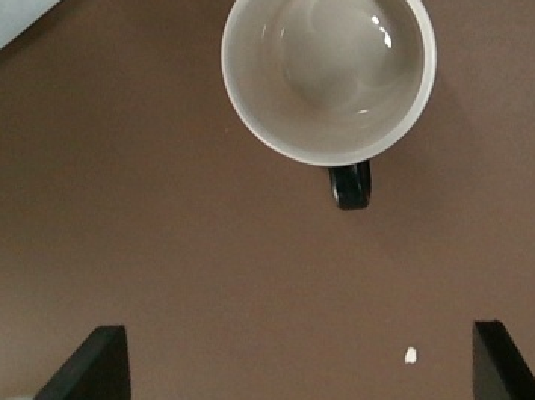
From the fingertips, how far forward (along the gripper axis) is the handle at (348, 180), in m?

About 0.160 m.

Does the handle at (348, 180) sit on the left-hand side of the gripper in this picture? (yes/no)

No.

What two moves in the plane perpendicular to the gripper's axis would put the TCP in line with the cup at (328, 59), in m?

Right 0.006 m, up 0.073 m.

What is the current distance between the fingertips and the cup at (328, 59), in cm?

approx 20.0 cm

